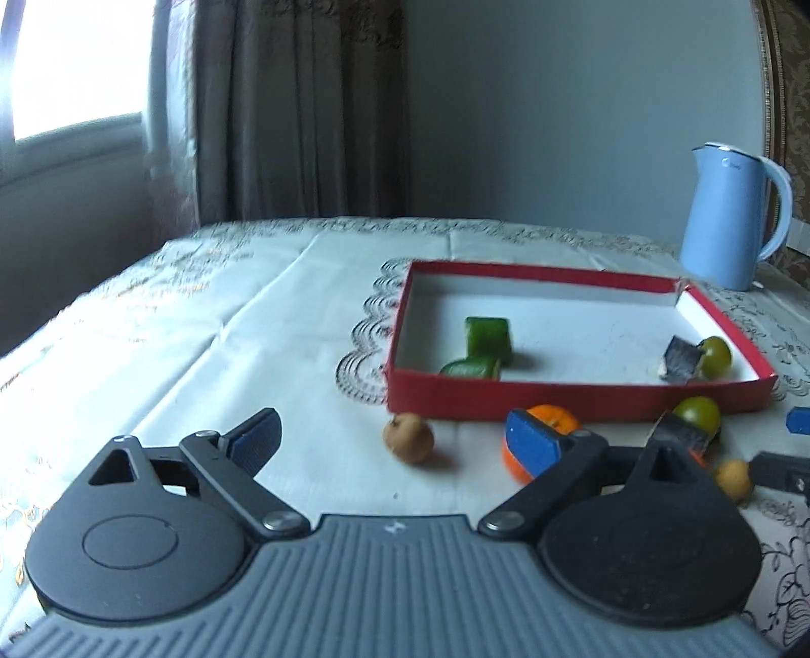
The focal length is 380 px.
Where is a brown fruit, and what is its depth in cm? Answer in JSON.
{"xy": [409, 438], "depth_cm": 18.2}
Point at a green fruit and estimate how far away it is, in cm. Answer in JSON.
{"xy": [715, 351], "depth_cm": 22.7}
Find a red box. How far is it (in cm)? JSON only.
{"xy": [572, 398], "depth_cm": 19.7}
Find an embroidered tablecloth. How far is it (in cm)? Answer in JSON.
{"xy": [203, 329], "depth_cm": 31.7}
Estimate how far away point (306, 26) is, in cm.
73.2
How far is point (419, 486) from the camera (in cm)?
17.7
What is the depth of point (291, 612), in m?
0.039
